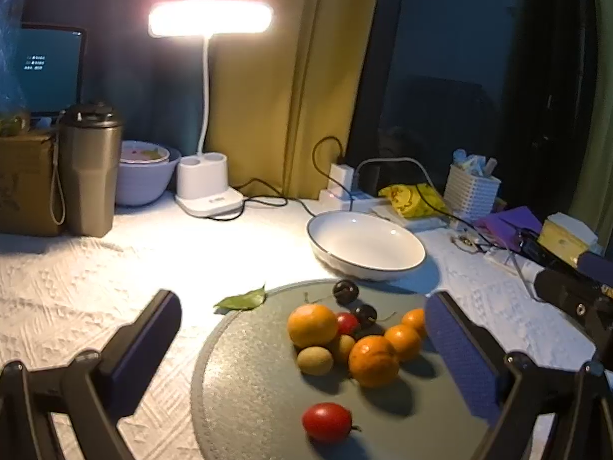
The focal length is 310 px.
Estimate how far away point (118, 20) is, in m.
0.39
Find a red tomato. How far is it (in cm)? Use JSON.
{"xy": [326, 423], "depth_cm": 16.0}
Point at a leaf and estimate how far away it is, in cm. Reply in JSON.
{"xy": [248, 301], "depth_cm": 30.3}
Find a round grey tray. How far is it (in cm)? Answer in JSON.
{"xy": [440, 432], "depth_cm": 17.7}
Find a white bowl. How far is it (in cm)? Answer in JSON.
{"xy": [365, 246], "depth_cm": 45.7}
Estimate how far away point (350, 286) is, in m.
0.32
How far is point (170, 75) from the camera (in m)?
0.45
